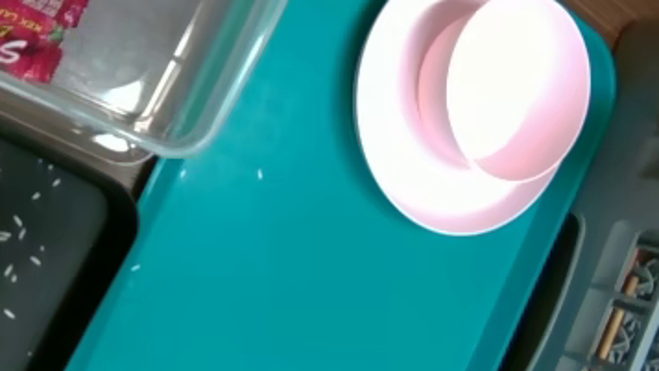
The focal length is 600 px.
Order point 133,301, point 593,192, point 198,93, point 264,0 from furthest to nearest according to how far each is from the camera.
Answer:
point 593,192
point 133,301
point 198,93
point 264,0

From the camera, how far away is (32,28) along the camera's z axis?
0.262 meters

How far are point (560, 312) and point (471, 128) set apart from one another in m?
0.152

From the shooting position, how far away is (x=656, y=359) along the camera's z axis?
1.853 feet

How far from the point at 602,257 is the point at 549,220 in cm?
4.7

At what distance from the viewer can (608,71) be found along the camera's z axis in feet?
1.575

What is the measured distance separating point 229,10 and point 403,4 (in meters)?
0.114

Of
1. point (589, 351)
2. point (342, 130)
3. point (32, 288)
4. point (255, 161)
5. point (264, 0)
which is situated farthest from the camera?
point (589, 351)

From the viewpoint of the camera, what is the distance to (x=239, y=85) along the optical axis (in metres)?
0.252

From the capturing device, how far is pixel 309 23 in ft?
1.229

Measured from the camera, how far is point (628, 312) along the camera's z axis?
1.390 feet

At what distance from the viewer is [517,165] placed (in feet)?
1.427

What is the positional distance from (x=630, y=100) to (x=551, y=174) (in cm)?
9.4

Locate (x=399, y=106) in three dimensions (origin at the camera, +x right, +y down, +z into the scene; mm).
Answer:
(45, -52, 401)

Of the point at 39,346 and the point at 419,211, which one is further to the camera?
the point at 419,211

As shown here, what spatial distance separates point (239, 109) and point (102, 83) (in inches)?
3.21

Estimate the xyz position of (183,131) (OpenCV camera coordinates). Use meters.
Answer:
(-0.064, -0.023, 0.257)

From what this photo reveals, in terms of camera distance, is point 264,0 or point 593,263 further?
point 593,263

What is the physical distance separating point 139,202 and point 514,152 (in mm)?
266

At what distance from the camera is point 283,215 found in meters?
0.383

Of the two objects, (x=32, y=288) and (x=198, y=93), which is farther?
(x=32, y=288)

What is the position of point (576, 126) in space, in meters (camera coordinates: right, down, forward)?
(0.173, -0.042, 0.442)

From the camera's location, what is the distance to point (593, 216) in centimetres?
46.9
